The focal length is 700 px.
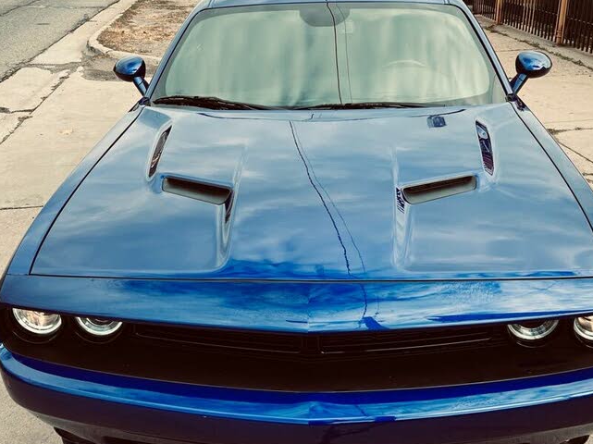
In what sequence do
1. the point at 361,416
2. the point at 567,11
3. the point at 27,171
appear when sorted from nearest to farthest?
the point at 361,416 → the point at 27,171 → the point at 567,11

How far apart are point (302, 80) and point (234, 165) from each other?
0.87m

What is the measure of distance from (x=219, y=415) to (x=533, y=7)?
1132cm

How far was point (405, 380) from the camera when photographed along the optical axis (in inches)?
74.7

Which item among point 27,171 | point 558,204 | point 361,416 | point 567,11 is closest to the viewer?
point 361,416

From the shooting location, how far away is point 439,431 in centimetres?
185

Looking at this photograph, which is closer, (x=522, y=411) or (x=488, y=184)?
(x=522, y=411)

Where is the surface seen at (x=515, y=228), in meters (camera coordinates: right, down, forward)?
(0.67, 0.02, 2.13)

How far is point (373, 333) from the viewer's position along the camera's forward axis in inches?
73.2

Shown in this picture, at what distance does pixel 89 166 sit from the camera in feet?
9.02

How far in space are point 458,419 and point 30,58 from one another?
31.5 ft

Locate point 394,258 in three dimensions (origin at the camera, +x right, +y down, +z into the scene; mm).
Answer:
(276, 102, 1976)

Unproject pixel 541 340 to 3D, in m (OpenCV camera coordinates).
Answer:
(0.69, 0.33, 1.99)

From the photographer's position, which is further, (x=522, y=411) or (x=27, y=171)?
(x=27, y=171)

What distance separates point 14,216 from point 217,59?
83.8 inches

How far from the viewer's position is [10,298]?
205 centimetres

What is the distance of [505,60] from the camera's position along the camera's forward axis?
946 cm

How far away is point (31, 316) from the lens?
2080 millimetres

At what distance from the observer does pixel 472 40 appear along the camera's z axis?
3.52 metres

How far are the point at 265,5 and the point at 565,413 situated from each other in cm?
256

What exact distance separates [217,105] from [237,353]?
1510mm

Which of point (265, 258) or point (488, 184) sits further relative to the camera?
point (488, 184)

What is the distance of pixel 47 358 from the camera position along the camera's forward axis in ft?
6.81
